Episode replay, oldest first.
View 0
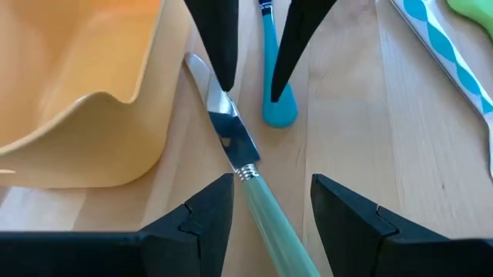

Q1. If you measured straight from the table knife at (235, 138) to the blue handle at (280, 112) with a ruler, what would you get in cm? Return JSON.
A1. {"answer_cm": 3}

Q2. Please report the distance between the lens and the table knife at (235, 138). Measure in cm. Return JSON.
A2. {"answer_cm": 16}

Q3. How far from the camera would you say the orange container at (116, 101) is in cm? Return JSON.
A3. {"answer_cm": 11}

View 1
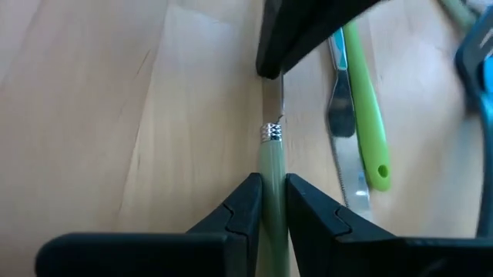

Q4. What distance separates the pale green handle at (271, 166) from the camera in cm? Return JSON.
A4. {"answer_cm": 10}

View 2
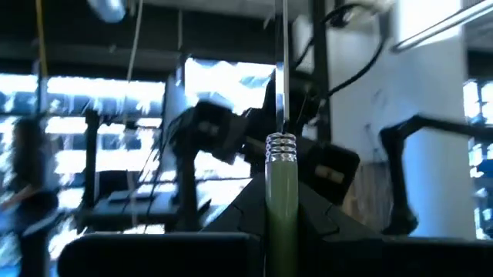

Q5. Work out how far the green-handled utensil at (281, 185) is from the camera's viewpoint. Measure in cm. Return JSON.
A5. {"answer_cm": 8}

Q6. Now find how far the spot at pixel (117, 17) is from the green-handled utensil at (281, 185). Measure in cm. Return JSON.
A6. {"answer_cm": 252}

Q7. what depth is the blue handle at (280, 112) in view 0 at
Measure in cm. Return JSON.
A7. {"answer_cm": 16}

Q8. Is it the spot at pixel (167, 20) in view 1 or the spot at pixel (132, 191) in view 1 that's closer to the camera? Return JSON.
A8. {"answer": "spot at pixel (132, 191) in view 1"}

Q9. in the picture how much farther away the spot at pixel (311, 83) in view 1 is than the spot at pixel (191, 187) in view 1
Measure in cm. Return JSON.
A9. {"answer_cm": 4}

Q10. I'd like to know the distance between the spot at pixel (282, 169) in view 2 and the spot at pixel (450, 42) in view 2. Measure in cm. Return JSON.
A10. {"answer_cm": 355}

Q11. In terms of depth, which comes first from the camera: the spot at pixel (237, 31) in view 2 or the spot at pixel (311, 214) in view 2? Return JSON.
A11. {"answer": "spot at pixel (311, 214) in view 2"}

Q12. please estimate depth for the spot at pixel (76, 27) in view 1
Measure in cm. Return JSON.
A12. {"answer_cm": 10}

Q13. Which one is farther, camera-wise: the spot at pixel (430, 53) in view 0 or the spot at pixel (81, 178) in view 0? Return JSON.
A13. {"answer": "spot at pixel (430, 53) in view 0"}

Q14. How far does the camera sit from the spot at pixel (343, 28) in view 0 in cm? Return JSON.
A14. {"answer_cm": 18}

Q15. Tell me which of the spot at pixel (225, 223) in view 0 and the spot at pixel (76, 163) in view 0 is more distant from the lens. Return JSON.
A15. {"answer": "spot at pixel (76, 163) in view 0"}

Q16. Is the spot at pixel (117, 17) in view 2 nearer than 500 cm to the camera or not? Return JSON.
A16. {"answer": true}

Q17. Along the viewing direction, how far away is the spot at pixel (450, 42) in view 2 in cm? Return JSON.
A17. {"answer_cm": 268}

